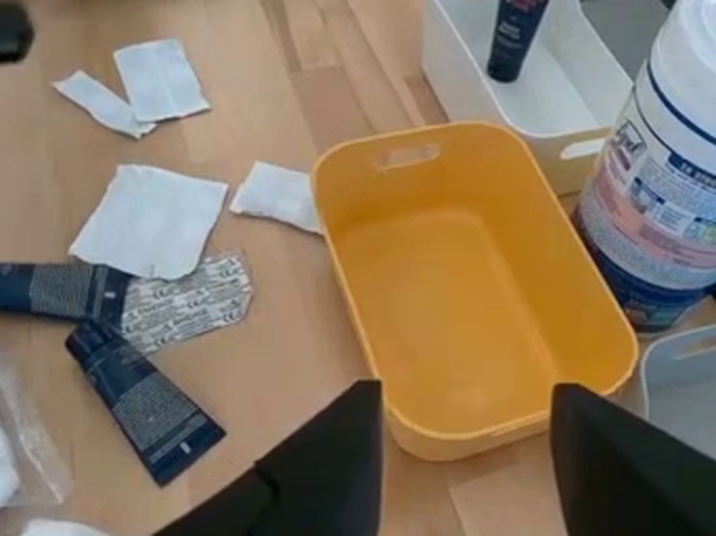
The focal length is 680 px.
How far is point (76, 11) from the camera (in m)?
0.58
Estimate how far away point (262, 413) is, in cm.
41.1
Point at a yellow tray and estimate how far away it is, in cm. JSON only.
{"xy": [457, 302], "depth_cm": 46.5}
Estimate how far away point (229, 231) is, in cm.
47.7
